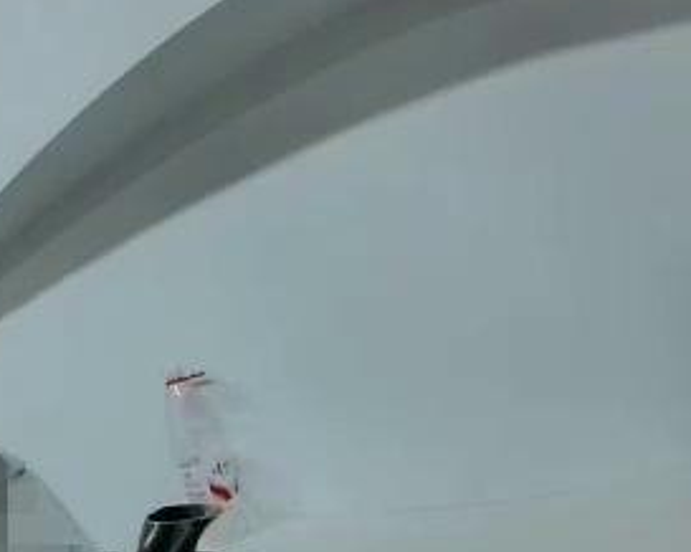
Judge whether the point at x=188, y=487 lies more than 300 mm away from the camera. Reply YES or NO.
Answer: YES
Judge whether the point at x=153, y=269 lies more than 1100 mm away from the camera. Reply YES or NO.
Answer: NO
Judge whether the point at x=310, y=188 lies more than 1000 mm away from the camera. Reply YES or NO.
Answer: NO
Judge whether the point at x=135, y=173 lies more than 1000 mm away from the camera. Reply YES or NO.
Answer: NO
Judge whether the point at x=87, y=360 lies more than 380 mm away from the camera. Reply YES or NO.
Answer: YES
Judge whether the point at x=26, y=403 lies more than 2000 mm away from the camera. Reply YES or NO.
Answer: NO
